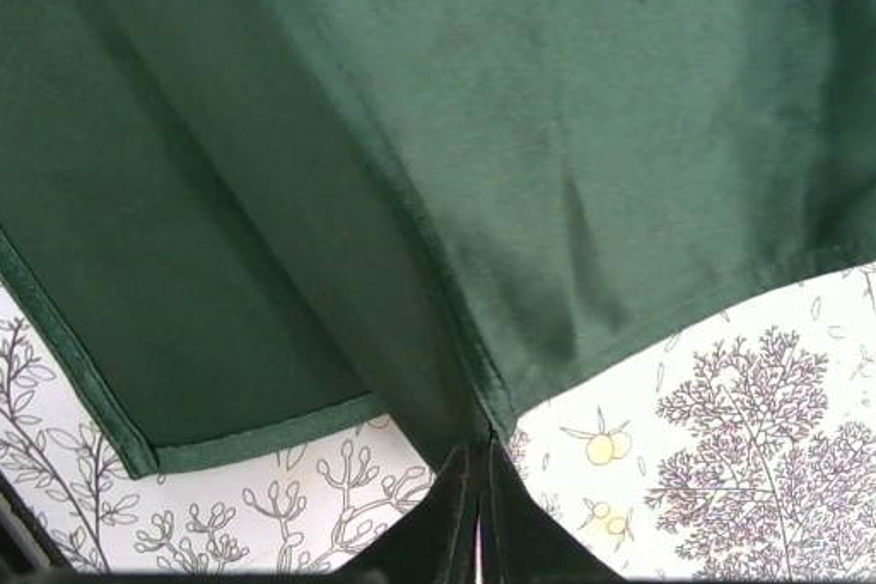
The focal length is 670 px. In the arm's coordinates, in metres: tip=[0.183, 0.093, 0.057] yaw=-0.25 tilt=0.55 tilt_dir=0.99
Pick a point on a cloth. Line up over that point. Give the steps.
Cloth: pixel (233, 168)
Where the gripper would land: (451, 387)
Offset right in the image ≈ -0.052 m
Offset up in the image ≈ 0.059 m
Image right, in the arm's axes = (cos(yaw), sin(yaw)) = (cos(-0.25), sin(-0.25)) = (0.969, -0.247)
Image up, in the arm's axes = (-sin(yaw), cos(yaw)) = (0.247, 0.969)
Move = offset right × image right + offset up × image up = -0.052 × (0.969, -0.247) + 0.059 × (0.247, 0.969) = (-0.036, 0.070) m
Target = tip + move = (0.183, 0.093) + (-0.036, 0.070) = (0.147, 0.163) m
Distance to move = √((-0.036)² + 0.070²) = 0.079 m
Lined up before the move (within 0.02 m)? 0.079 ≥ 0.02, so no
